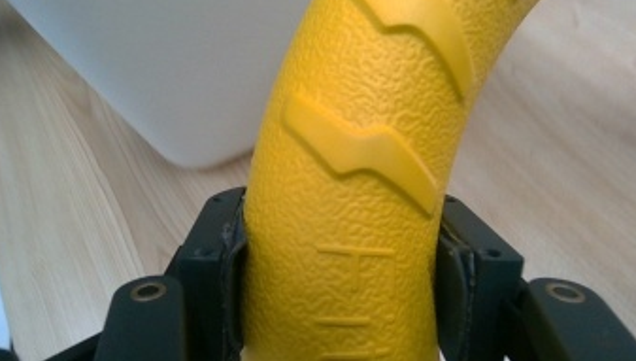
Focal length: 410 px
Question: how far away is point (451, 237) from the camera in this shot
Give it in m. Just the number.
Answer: 0.081

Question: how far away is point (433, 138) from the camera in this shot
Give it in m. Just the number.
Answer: 0.069

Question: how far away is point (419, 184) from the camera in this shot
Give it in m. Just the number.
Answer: 0.070

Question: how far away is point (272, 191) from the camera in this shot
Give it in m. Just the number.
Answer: 0.072

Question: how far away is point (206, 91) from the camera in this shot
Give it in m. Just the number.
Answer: 0.194

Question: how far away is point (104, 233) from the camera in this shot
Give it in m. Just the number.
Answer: 0.248

